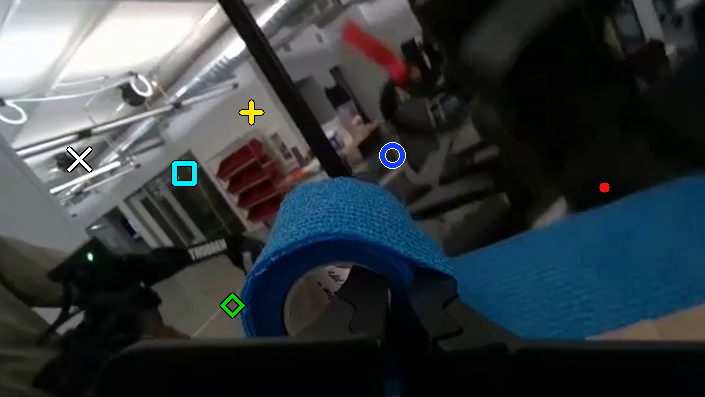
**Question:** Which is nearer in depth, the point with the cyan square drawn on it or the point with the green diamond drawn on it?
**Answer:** the point with the green diamond drawn on it

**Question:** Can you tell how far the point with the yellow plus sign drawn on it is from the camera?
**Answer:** about 17.2ft

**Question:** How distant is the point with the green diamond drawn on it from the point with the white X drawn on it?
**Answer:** about 10.6ft

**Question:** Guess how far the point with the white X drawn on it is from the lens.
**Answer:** about 16.2ft

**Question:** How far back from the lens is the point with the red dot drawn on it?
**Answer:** about 0.5ft

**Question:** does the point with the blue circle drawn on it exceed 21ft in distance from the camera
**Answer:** no

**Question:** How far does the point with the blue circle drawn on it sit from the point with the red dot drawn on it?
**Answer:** about 10.9ft

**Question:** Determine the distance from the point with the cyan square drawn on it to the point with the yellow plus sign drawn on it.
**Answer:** about 4.4ft

